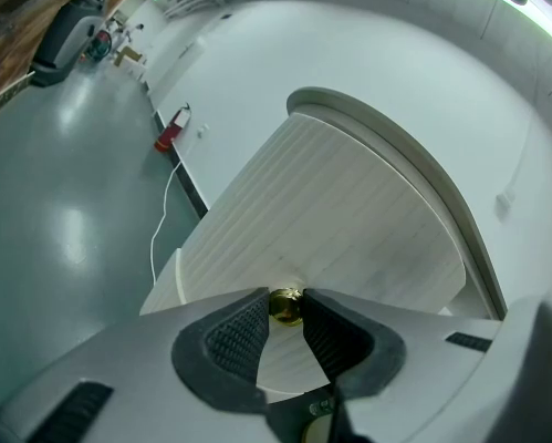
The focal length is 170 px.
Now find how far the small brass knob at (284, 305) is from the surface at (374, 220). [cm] 8.3cm.
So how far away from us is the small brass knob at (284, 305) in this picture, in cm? 10.8cm.
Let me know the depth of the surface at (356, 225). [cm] 10.5cm.
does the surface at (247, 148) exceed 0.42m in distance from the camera Yes.
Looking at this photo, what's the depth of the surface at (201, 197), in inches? 41.7in.
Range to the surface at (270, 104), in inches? 35.8in.
